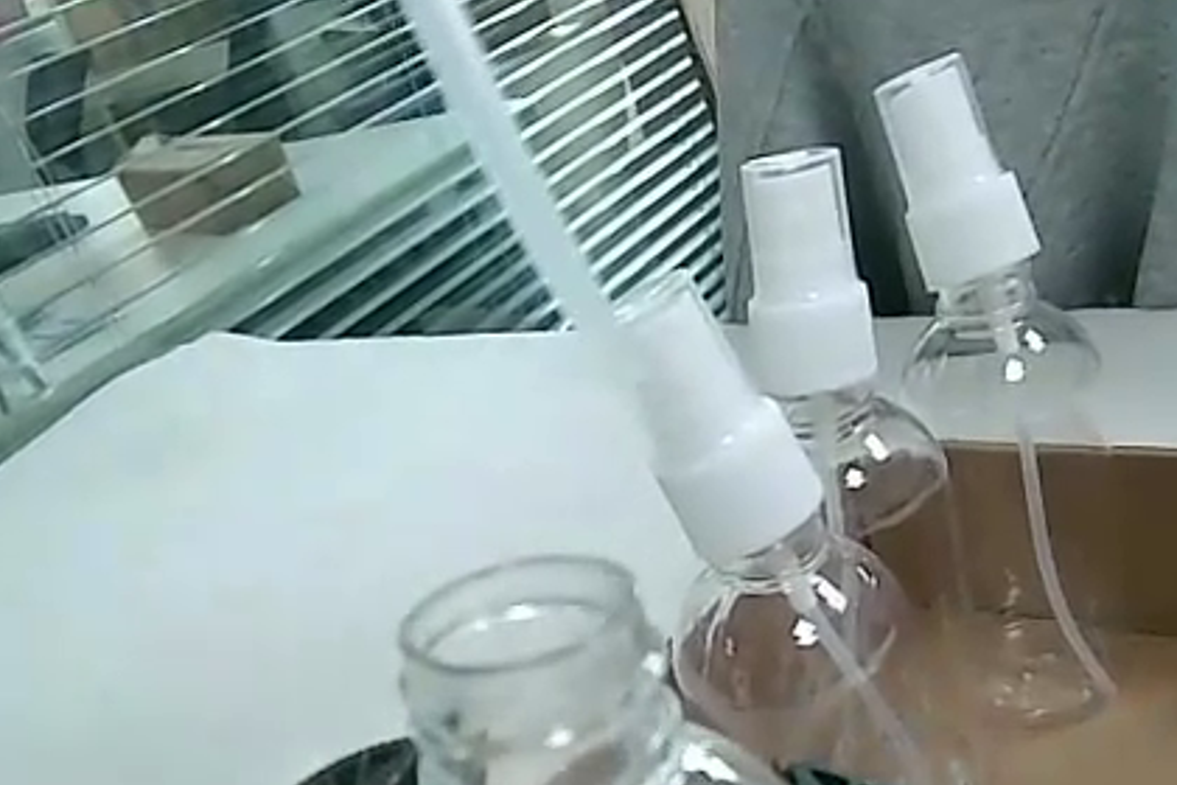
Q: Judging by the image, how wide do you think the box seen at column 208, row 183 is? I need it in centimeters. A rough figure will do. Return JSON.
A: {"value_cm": 7}
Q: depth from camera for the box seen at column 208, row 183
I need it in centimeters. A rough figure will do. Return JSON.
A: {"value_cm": 91}
